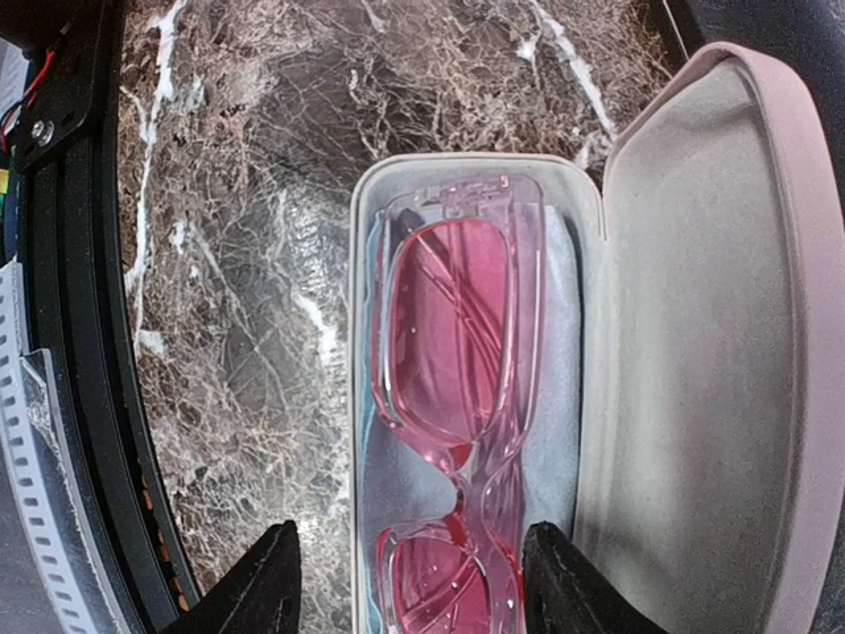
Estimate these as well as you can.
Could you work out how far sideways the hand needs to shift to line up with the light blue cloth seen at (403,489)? 0.002 meters left
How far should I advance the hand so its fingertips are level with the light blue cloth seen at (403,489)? approximately 0.021 meters
